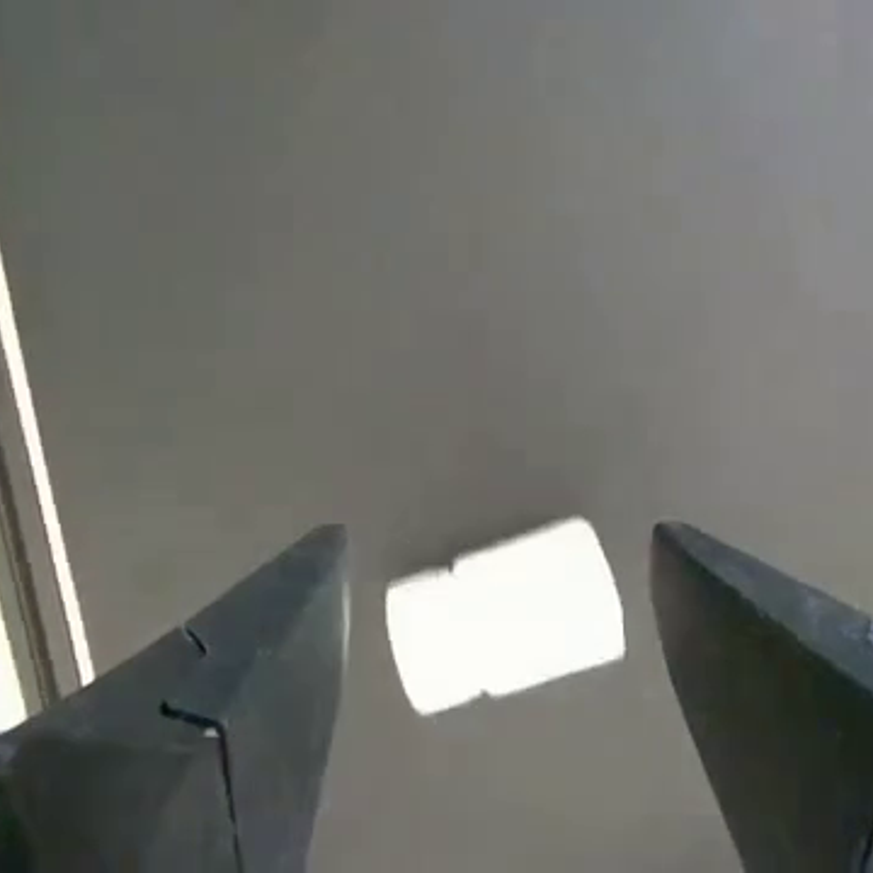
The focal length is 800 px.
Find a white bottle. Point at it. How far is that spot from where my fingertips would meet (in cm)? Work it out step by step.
Where the fingertips would meet: at (519, 566), depth ≈ 10.9 cm
White bottle: at (508, 617), depth ≈ 21.9 cm
Forward = object depth - fingertip depth = 21.9 - 10.9 = 11.0 cm
Right of the fingertips ≈ 0.7 cm
Down from the fingertips ≈ 3.3 cm
Total distance = √(forward² + right² + down²) = √(11.0² + 0.7² + 3.3²) = 11.5 cm
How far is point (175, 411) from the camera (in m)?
0.241
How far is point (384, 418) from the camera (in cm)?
24.0
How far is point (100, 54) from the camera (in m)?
0.235
